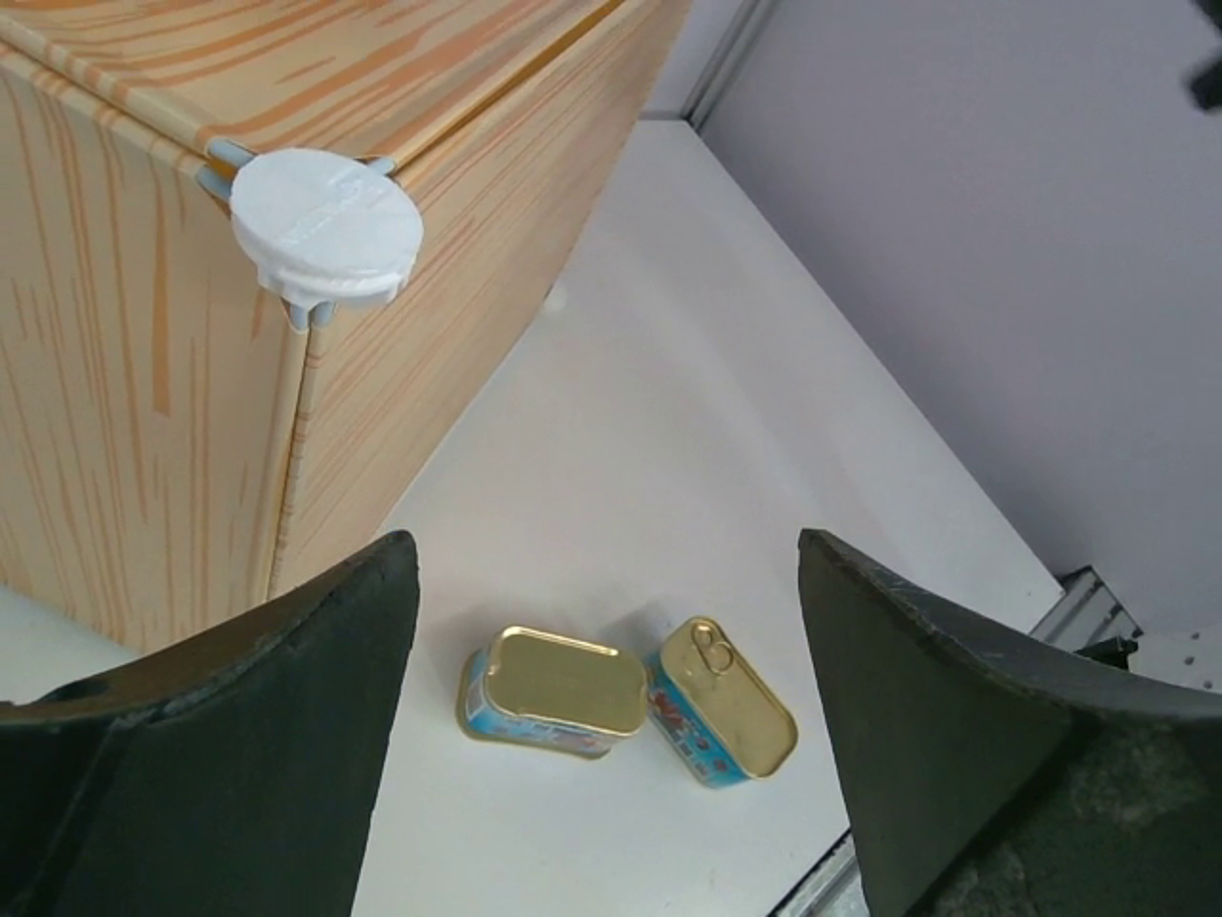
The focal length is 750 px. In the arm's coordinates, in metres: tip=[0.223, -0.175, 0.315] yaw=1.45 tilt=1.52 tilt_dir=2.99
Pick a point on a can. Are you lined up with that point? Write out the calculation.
Can: at (715, 707)
Spot straight below the gripper: (359, 825)
Gap right in the picture ≈ 0.189 m
Gap up in the picture ≈ 0.070 m
Picture right, in the arm's axes = (cos(yaw), sin(yaw)) = (cos(1.45), sin(1.45)) = (0.121, 0.993)
Picture up, in the arm's axes = (-sin(yaw), cos(yaw)) = (-0.993, 0.121)
Move = gap right · picture right + gap up · picture up = 0.189 · (0.121, 0.993) + 0.070 · (-0.993, 0.121) = (-0.047, 0.196) m
Target = tip + move = (0.223, -0.175) + (-0.047, 0.196) = (0.176, 0.021) m
Length of the move = √((-0.047)² + 0.196²) = 0.202 m
Lined up (within 0.02 m)? 0.202 ≥ 0.02, so no
